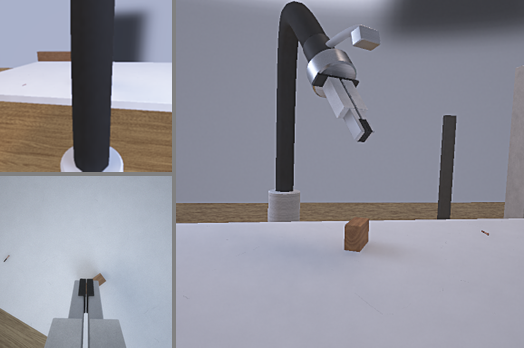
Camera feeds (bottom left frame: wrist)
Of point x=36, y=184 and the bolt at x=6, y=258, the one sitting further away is point x=36, y=184.
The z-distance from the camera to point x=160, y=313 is 28.5 cm.
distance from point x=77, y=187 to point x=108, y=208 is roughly 13.7 cm
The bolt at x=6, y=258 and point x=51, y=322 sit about 22.0 cm from each other.
